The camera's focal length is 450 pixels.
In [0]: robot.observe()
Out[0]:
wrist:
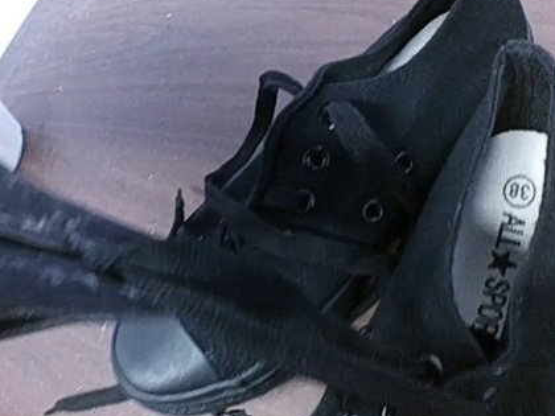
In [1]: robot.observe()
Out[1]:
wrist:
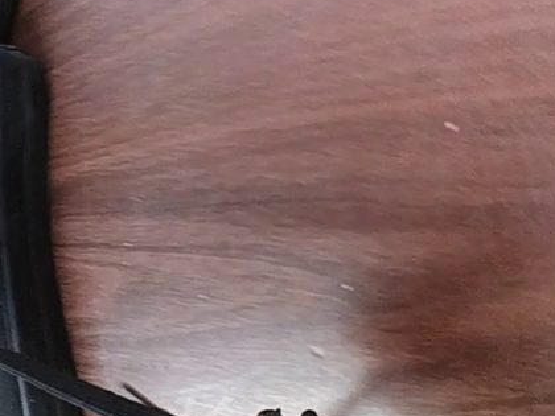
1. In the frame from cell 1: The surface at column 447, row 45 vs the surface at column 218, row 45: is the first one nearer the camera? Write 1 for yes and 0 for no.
1
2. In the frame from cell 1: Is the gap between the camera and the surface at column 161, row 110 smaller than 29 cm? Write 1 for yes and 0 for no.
1
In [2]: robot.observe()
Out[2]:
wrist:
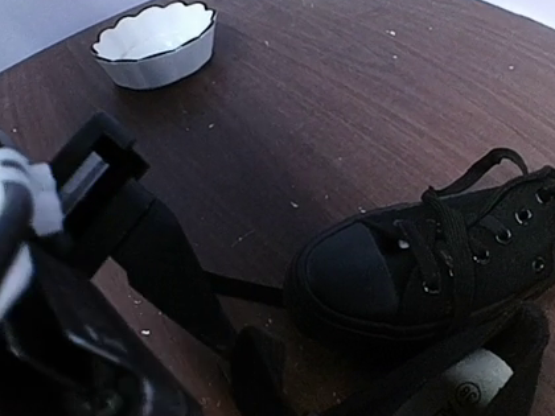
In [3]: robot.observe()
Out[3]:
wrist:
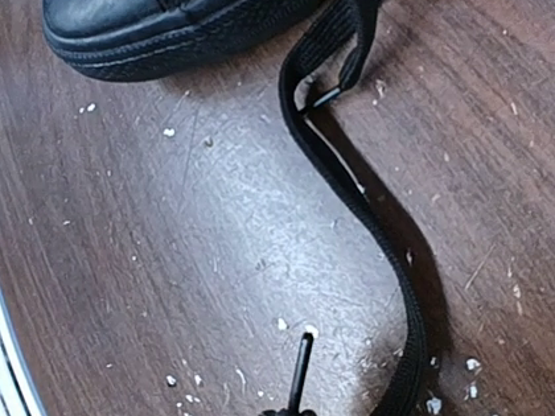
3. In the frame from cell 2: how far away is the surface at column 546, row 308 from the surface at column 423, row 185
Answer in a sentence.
The segment joining the surface at column 423, row 185 and the surface at column 546, row 308 has a length of 12.3 cm.
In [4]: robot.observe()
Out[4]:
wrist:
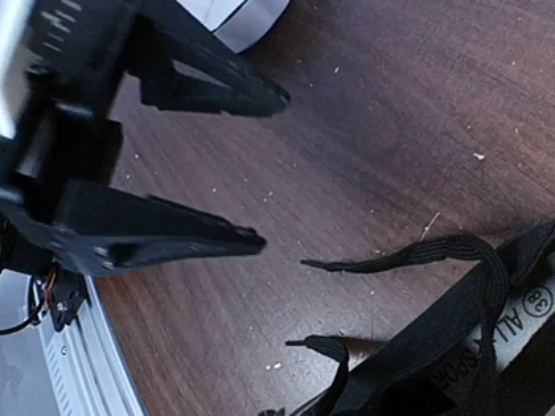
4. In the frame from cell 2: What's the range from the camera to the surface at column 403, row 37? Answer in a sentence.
From the lens, the surface at column 403, row 37 is about 45.8 cm away.
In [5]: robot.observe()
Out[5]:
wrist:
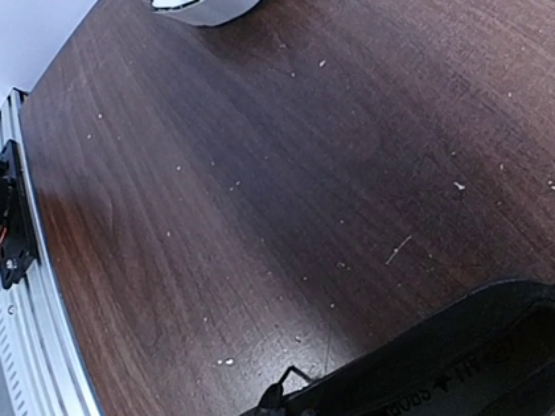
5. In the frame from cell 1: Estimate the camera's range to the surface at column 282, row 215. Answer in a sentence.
The surface at column 282, row 215 lies at roughly 12.8 cm from the camera.
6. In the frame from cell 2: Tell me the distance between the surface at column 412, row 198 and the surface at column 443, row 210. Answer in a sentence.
The vector from the surface at column 412, row 198 to the surface at column 443, row 210 has a length of 7.6 cm.
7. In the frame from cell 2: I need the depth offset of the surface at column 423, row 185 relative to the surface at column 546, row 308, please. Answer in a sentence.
Seen from the camera, the surface at column 423, row 185 lies further off than the surface at column 546, row 308 by about 7.8 cm.
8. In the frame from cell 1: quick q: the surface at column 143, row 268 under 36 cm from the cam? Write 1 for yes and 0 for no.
1
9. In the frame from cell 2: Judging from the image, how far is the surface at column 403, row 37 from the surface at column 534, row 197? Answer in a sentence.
The surface at column 534, row 197 lies at a distance from the surface at column 403, row 37 of about 30.5 cm.
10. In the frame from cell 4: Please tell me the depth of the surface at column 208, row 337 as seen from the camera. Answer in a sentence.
The scene depth at the surface at column 208, row 337 is 29.7 cm.
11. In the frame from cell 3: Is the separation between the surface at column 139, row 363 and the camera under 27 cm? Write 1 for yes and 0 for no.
1
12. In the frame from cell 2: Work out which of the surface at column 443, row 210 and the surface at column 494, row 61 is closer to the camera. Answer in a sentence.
Of the surface at column 443, row 210 and the surface at column 494, row 61, the shallower in depth is the surface at column 443, row 210.
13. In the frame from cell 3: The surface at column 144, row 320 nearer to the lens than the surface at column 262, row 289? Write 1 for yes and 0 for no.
0
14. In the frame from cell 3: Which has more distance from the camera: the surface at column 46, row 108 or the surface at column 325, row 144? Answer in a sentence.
Comparing how far the surface at column 325, row 144 and the surface at column 46, row 108 are from the camera, the farther is the surface at column 46, row 108.
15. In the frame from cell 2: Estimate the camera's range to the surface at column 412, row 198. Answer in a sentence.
The surface at column 412, row 198 appears at a camera distance of 30.3 cm.
